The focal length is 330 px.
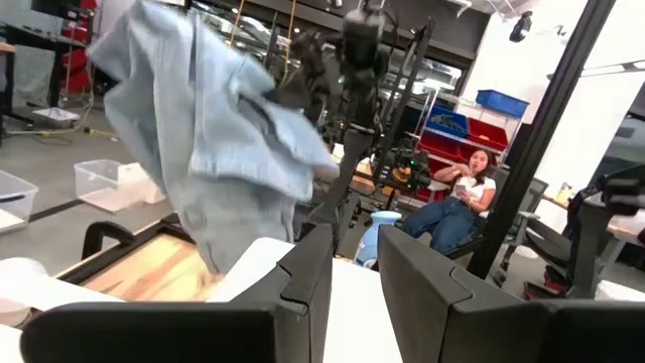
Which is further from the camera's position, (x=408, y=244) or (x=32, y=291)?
(x=32, y=291)

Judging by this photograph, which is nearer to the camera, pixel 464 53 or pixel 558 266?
pixel 558 266

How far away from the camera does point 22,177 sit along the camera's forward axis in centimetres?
229.6

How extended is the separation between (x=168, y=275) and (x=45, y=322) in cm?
68.0

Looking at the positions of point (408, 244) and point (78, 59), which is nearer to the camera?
point (408, 244)

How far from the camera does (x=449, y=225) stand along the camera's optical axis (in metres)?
2.58

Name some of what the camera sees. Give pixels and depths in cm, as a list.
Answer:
- person (464,192): 277.7 cm

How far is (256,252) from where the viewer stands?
39.8cm

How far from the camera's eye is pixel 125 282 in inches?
22.71

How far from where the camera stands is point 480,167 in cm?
278.3

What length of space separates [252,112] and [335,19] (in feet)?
13.35

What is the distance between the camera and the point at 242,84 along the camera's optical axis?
1.310ft

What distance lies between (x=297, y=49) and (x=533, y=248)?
3.52 m

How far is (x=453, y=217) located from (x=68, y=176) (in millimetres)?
3054

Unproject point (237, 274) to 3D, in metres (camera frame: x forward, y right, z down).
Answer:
(0.353, -0.096, 0.099)

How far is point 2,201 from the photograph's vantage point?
1677mm

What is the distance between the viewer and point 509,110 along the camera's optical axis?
12.500 feet

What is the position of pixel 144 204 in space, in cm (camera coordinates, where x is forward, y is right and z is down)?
(249.9, -139.5, 15.7)
